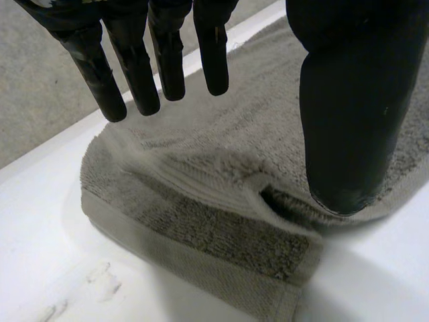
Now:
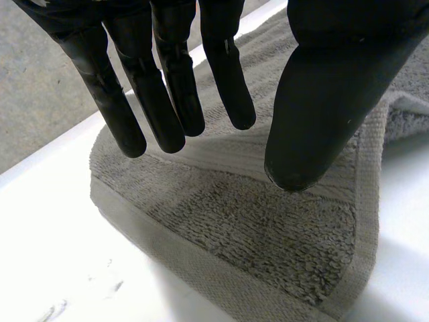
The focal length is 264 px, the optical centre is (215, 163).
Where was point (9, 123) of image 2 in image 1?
[6, 122]
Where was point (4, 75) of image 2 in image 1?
[1, 74]
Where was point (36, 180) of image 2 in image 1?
[33, 180]
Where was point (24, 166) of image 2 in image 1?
[20, 164]
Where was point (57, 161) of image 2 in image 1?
[54, 161]
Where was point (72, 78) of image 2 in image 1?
[70, 79]
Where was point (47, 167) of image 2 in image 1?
[43, 167]
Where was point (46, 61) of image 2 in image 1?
[44, 61]
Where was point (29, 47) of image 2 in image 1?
[28, 47]
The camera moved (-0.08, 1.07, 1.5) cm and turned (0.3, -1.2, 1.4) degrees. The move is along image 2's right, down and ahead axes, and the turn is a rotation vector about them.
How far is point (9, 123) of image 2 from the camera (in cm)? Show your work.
In image 1: (6, 122)
Lens distortion: small
With the camera's turn undone = (6, 122) rotated by (-0.3, 1.2, -1.4) degrees = (14, 129)
Disparity in y = 129 - 123 = 6 px, too small to triangulate
Estimated depth ≈ 58.3 cm
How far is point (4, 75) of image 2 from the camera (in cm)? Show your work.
In image 1: (1, 74)
Lens distortion: small
With the camera's turn undone = (1, 74) rotated by (-0.3, 1.2, -1.4) degrees = (8, 82)
Disparity in y = 82 - 75 = 7 px, too small to triangulate
Estimated depth ≈ 55.5 cm
